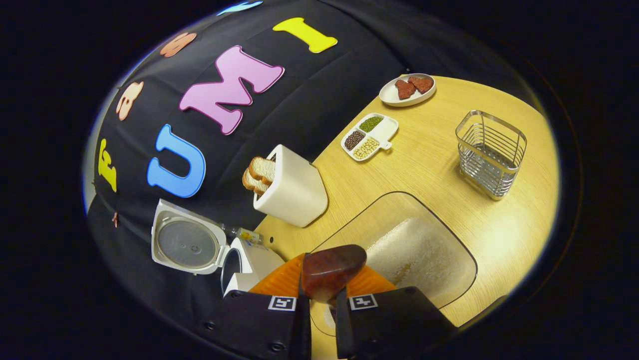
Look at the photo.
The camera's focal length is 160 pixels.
> Please compute the straight-line distance between the spot at pixel [243, 231] and the rice at pixel [419, 255].
A: 81.4 centimetres
B: 181.7 centimetres
C: 54.5 centimetres
D: 121.6 centimetres
C
> Measure how much further back the white toaster at pixel [294, 192] is relative to the spot at pixel [258, 269].
A: 4.1 centimetres
B: 10.5 centimetres
C: 6.5 centimetres
D: 16.9 centimetres
B
> The spot at pixel [243, 231] is how far from the camera?
A: 51.1 centimetres
B: 103.1 centimetres
A
> distance from the white toaster at pixel [294, 192] to the spot at pixel [280, 294]?
A: 28.6 centimetres
B: 13.2 centimetres
C: 19.4 centimetres
A
